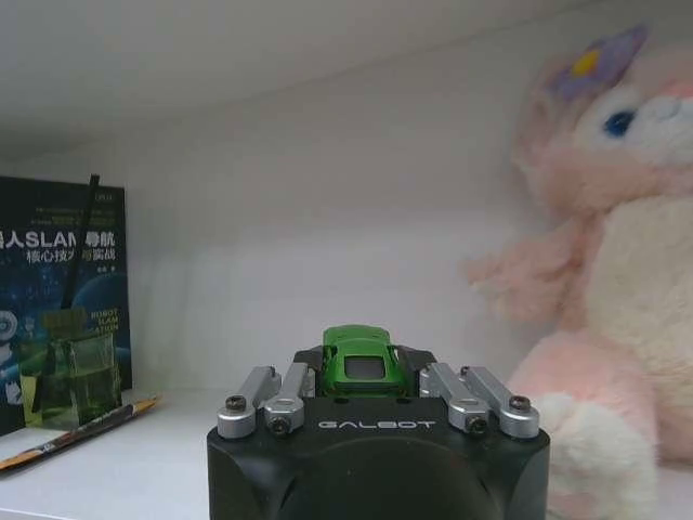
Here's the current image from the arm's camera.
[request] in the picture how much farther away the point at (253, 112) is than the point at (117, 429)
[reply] Roughly 7.0cm.
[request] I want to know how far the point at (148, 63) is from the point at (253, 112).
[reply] Close to 12.0cm.
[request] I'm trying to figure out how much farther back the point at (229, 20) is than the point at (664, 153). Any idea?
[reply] Around 7.7cm, I think.
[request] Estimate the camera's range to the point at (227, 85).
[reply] It's 42.2cm away.
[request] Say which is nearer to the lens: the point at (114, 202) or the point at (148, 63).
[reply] The point at (148, 63) is nearer.
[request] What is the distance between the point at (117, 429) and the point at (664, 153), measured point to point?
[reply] Close to 47.2cm.
